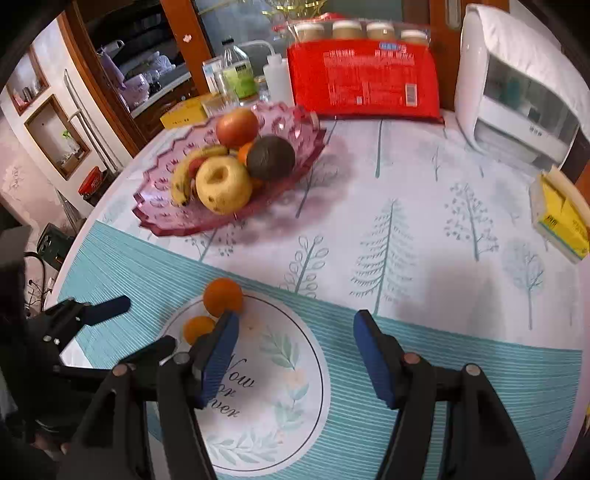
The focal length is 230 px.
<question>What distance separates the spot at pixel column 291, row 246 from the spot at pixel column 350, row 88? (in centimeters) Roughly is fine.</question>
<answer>Estimated: 30cm.</answer>
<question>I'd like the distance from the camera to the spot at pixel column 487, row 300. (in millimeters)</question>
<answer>Looks like 175mm.</answer>
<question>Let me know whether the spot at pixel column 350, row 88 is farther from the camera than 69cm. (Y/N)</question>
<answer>N</answer>
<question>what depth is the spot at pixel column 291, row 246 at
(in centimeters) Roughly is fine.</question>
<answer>25cm, roughly.</answer>
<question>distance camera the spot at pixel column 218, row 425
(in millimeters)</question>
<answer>The camera is 165mm from the spot at pixel column 218, row 425.</answer>
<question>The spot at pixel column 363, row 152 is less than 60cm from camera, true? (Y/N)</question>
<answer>Y</answer>
